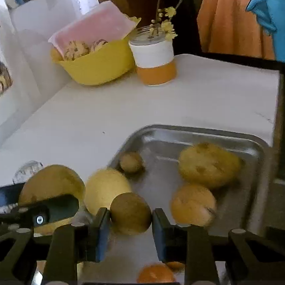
depth of the small brownish fruit at x=130, y=212 = 14 cm
the metal tray at x=261, y=155 camera depth = 29 cm
range the metal tray at x=261, y=155 to the small brownish fruit at x=130, y=212 = 22 cm
estimated depth of the spot at pixel x=125, y=267 = 24 cm
true distance the spot at pixel x=125, y=267 to the spot at pixel x=155, y=126 = 21 cm
estimated depth of the spot at pixel x=142, y=3 = 61 cm
Distance (the spot at pixel x=228, y=204, the spot at pixel x=38, y=211) = 20 cm
